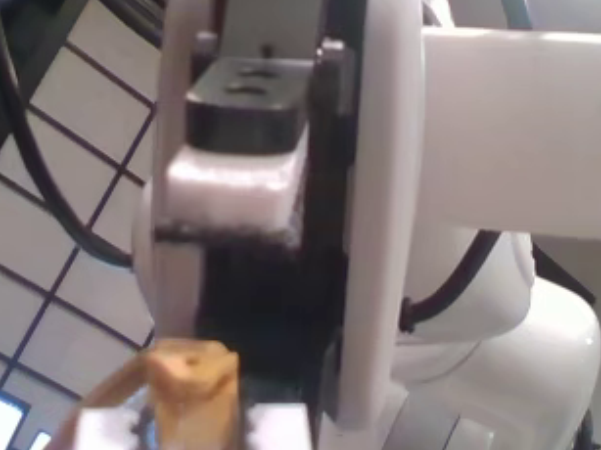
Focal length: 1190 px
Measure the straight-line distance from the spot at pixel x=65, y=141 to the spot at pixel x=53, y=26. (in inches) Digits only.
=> 10.3
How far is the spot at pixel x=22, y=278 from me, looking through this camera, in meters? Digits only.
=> 2.527
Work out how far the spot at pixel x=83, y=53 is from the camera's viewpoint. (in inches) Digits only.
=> 104.2
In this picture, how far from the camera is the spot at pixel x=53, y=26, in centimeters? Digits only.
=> 262.2
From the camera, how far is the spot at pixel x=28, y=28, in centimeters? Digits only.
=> 262.2
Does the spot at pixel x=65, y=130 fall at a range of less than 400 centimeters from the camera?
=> yes
